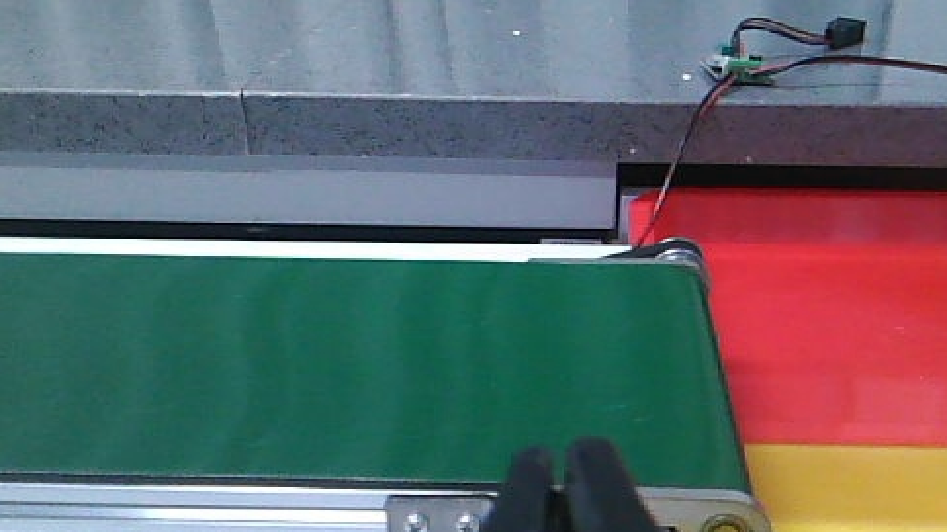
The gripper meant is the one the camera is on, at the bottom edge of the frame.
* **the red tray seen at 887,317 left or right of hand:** Right
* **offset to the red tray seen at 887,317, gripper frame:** 7.0 inches to the right / 5.6 inches down / 14.7 inches forward
